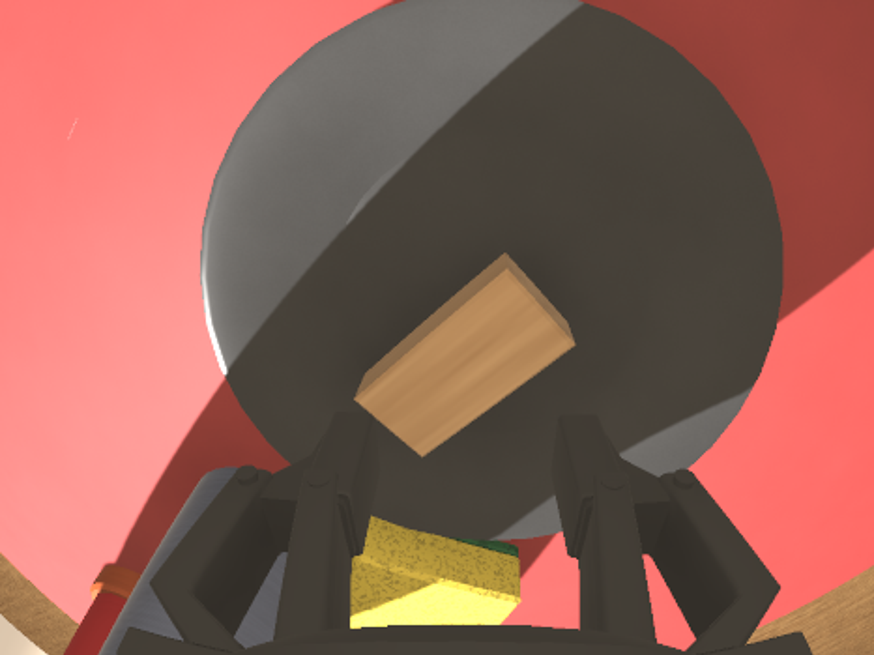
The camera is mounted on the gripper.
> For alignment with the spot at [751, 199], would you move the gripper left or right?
Easy: right.
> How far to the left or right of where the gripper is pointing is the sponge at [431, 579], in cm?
1.5 centimeters left, more or less.
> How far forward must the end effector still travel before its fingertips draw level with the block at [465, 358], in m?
The block at [465, 358] is 0.034 meters ahead.
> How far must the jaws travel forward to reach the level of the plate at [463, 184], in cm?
5.4 centimeters ahead.
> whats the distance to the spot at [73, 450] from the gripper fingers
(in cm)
About 23.9 centimeters from the spot at [73, 450].
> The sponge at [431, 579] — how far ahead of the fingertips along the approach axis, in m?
Close to 0.029 meters.
